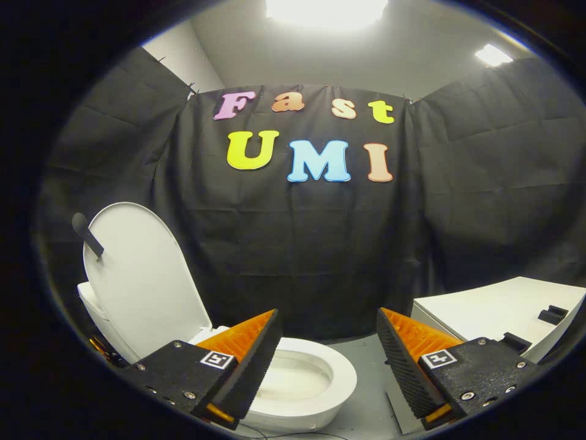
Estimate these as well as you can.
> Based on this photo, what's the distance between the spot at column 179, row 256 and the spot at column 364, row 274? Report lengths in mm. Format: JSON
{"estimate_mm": 980}
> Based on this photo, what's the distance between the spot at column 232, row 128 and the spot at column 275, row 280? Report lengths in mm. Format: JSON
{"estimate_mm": 1115}
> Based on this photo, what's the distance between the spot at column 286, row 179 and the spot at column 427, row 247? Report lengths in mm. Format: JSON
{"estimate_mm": 942}
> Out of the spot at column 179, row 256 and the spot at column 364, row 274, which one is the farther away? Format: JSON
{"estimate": "spot at column 364, row 274"}
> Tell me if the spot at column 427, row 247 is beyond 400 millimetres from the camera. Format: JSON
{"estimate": true}
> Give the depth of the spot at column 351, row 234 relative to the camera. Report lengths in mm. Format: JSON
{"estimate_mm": 1094}
